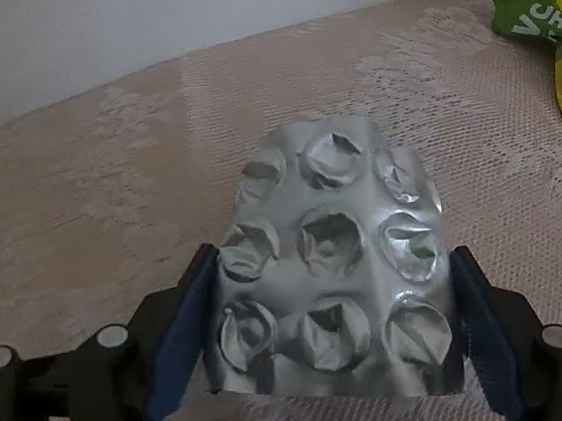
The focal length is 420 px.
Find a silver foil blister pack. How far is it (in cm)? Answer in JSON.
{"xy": [334, 293], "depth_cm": 8.6}
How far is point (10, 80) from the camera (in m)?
0.143
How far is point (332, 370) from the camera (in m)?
0.079
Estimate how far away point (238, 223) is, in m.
0.102
